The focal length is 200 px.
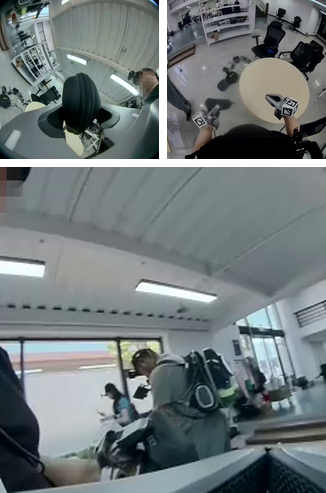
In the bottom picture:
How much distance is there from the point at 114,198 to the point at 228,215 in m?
1.124

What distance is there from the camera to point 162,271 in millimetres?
2959

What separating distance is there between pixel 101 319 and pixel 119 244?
1.936m

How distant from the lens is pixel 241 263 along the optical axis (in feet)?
9.334

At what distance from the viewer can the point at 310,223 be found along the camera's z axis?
6.311ft

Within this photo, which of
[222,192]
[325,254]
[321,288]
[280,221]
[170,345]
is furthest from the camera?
[321,288]

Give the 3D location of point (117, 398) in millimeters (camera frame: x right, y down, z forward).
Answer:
(-708, 977, 3170)

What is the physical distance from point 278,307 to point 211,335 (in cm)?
334.6

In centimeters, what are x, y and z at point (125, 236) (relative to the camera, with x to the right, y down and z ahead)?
(-43.7, -96.8, 225.5)

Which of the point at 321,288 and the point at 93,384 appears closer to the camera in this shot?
the point at 93,384

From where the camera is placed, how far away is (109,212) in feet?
6.381

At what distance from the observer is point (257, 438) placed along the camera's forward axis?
318.3 centimetres

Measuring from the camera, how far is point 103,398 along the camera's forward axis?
3.799 m

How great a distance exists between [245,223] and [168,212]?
2.794 feet

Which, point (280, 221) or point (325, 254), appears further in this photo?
point (325, 254)

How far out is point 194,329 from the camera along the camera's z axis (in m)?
4.843

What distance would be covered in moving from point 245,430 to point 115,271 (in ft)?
12.785

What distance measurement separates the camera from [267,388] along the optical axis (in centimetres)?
489.6

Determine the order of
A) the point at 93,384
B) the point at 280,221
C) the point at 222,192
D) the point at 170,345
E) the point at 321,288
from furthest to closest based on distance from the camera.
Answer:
the point at 321,288 → the point at 170,345 → the point at 93,384 → the point at 280,221 → the point at 222,192

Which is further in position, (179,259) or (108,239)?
(179,259)

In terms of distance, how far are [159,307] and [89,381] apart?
5.921ft

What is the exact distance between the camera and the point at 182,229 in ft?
7.263

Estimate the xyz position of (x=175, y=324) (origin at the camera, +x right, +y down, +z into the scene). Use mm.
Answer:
(271, -133, 4648)
